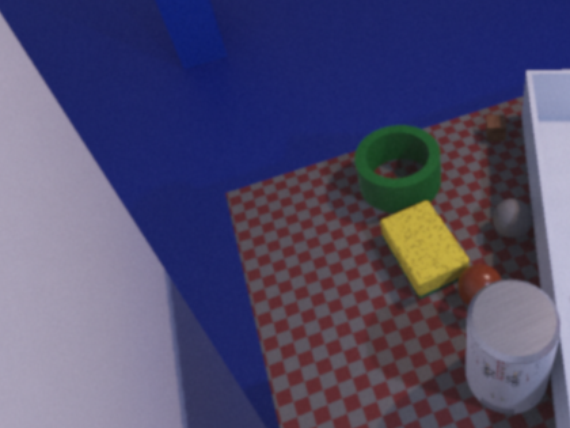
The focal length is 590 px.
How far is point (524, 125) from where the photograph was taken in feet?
2.33

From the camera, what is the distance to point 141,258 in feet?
2.52

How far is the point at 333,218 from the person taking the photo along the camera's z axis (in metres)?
0.70

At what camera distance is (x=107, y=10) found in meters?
2.65

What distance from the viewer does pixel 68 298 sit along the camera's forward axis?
0.52m

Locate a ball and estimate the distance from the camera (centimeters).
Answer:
(512, 218), 60.0 centimeters

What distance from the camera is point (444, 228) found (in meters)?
0.62

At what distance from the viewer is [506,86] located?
1836 millimetres

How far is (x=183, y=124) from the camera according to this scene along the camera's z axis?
2.05 m

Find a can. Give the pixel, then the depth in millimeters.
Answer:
[510, 345], 446 millimeters

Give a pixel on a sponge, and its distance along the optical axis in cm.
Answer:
(424,249), 61.1 cm
